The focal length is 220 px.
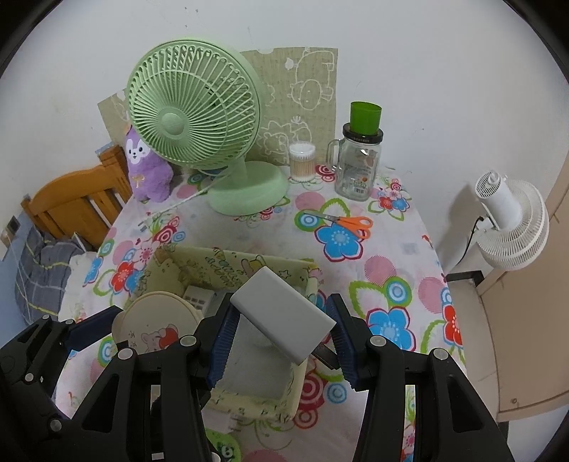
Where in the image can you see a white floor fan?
(509, 220)

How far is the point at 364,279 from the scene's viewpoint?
306mm

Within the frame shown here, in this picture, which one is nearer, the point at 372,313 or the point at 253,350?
the point at 253,350

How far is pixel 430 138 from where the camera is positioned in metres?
0.418

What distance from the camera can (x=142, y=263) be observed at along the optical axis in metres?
0.355

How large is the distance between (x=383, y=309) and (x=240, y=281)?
198 mm

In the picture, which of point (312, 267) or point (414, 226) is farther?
point (414, 226)

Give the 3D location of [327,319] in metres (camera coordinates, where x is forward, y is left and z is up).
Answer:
(0.091, -0.020, -0.033)

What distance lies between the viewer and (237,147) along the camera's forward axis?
0.284m

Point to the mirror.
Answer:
[157, 323]

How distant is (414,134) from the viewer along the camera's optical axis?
16.55 inches

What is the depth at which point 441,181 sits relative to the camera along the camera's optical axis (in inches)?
20.25

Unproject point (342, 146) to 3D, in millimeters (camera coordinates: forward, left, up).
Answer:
(353, -106, 172)

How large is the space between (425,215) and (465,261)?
0.586 metres

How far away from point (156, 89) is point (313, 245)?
32.7 centimetres

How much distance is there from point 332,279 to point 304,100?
1.201 ft

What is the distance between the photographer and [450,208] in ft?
1.923

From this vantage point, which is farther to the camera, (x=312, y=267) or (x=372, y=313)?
(x=372, y=313)

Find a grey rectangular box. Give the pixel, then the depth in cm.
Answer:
[283,315], 9.3 cm

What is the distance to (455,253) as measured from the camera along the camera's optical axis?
55.8cm
